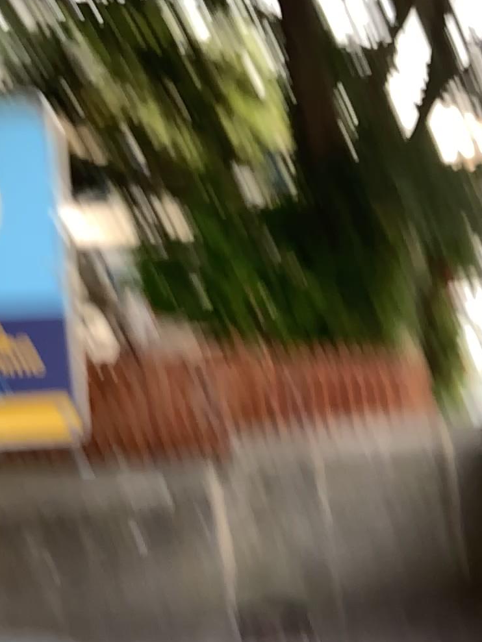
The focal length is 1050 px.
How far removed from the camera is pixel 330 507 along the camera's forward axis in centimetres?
451

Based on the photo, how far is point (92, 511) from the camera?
461 cm

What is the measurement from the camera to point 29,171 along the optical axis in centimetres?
400

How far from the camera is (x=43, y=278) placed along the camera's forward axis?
159 inches

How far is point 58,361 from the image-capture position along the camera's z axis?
410 centimetres

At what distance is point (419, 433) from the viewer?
4.47 meters

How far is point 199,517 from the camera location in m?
4.58

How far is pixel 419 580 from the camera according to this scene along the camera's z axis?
4487mm

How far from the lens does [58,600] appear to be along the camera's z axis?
466 cm
